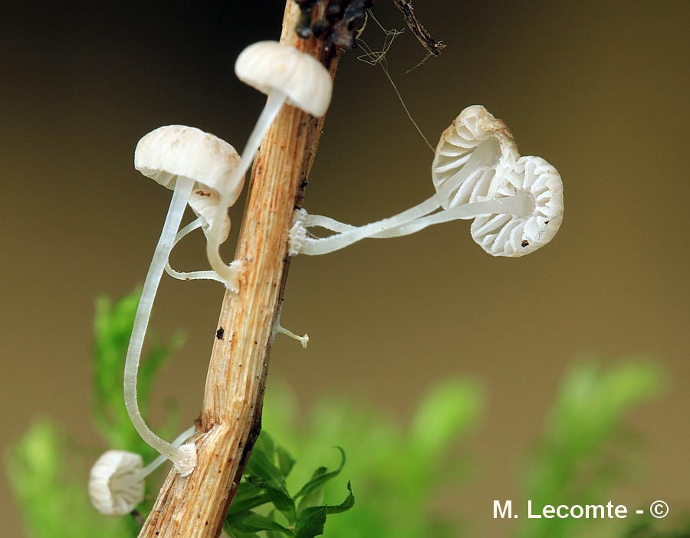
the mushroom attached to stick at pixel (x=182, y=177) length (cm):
2.1
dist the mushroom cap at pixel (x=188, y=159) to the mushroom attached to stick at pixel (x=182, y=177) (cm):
0.3
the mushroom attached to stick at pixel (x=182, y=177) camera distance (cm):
7.4
